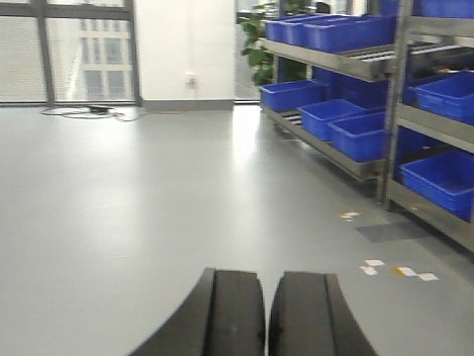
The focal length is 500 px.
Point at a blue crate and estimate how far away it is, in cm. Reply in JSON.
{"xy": [334, 106], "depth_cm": 343.0}
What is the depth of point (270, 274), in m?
1.95
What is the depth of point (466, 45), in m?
1.90
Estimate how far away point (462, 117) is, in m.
2.02
